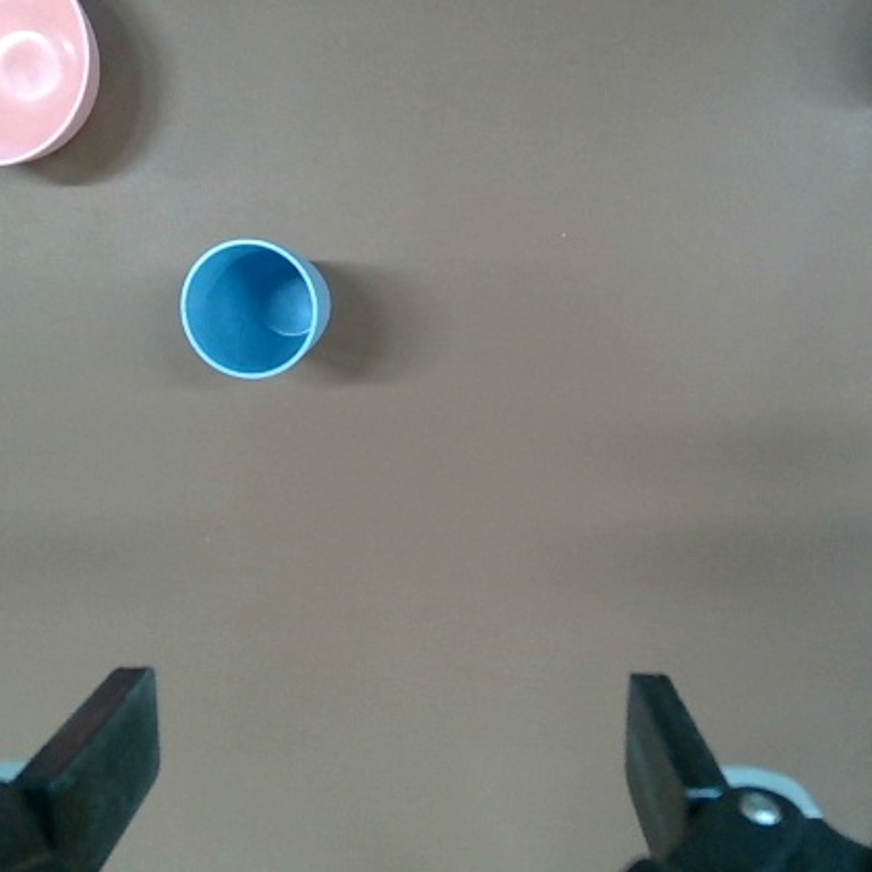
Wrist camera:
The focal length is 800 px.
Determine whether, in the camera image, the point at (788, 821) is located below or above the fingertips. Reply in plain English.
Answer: In the camera image, the point at (788, 821) is below the fingertips.
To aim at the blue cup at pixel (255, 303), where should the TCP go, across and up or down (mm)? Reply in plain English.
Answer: Move the gripper 120 mm to the left and 81 mm up.
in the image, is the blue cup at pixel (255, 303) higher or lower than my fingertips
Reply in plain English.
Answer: In the image, the blue cup at pixel (255, 303) appears higher than the fingertips.
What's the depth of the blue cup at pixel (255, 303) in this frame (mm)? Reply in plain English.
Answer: Depth: 550 mm.
